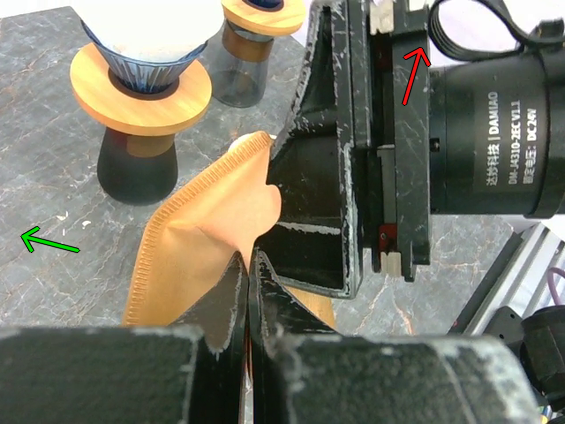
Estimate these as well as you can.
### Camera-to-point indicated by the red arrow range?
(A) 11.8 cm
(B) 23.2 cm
A

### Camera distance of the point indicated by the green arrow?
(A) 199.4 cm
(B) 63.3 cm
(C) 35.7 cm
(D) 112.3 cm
C

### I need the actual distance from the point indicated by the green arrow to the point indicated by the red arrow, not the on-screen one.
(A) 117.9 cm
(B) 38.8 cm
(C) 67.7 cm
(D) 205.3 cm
B

